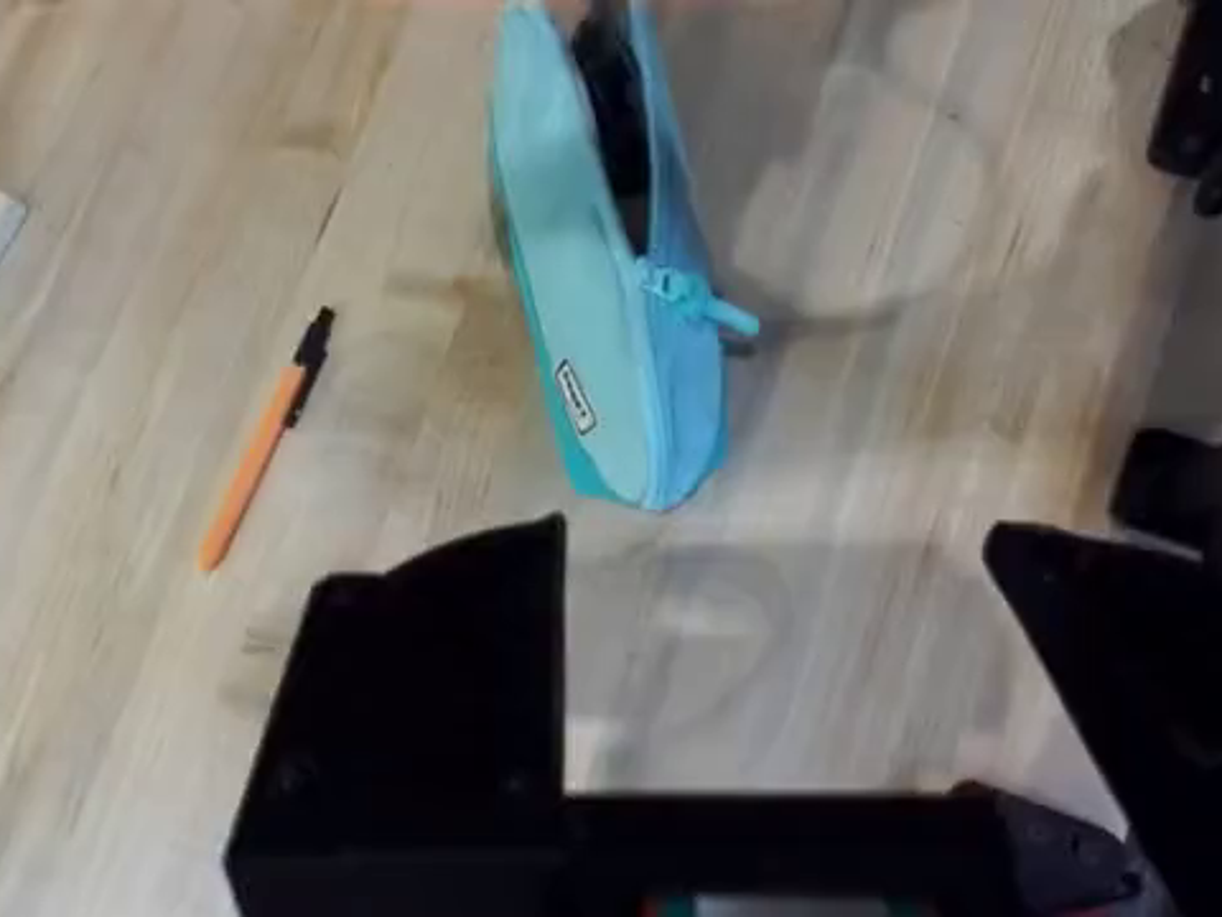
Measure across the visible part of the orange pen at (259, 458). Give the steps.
Actual span ≈ 14.6 cm
Opposite edges: (207, 569), (329, 309)
Span in the image = √((329 - 207)² + (569 - 309)²) = 287 px
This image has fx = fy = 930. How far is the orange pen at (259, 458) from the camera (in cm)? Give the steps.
Distance = focal length × actual span / span in the image = 930 × 14.6 / 287 = 47.3 cm
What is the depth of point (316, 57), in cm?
51.1
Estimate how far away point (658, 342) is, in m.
0.366
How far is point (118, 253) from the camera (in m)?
0.507
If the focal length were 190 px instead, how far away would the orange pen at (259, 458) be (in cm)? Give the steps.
Distance = focal length × actual span / span in the image = 190 × 14.6 / 287 = 9.7 cm
